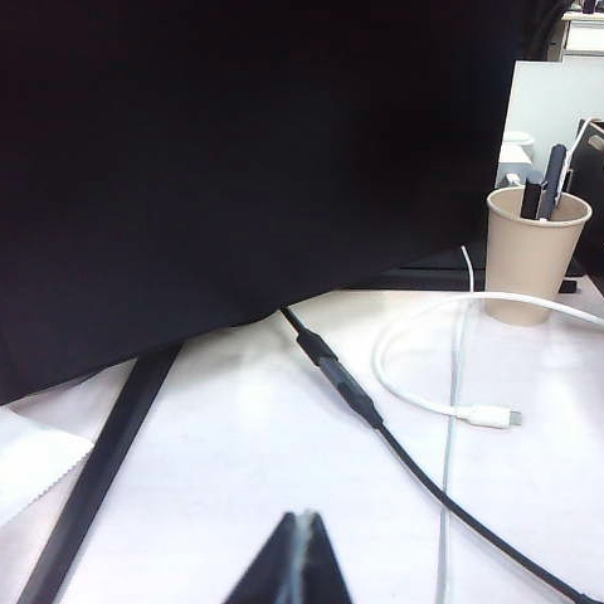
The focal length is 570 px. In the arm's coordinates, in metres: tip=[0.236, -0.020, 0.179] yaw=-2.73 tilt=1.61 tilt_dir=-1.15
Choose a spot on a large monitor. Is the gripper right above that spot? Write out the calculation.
Large monitor: at (198, 165)
Spot straight below the gripper: below the picture
Error right in the picture ≈ -0.078 m
Error up in the picture ≈ 0.229 m
Picture right, in the arm's axes = (cos(yaw), sin(yaw)) = (cos(-2.73), sin(-2.73)) = (-0.916, -0.400)
Picture up, in the arm's axes = (-sin(yaw), cos(yaw)) = (0.400, -0.916)
Move = error right × picture right + error up × picture up = -0.078 × (-0.916, -0.400) + 0.229 × (0.400, -0.916) = (0.163, -0.179) m
New position = tip + move = (0.236, -0.020) + (0.163, -0.179) = (0.399, -0.199) m
Distance to move = √(0.163² + (-0.179)²) = 0.242 m
Lined up (within 0.02 m)? 0.242 ≥ 0.02, so no
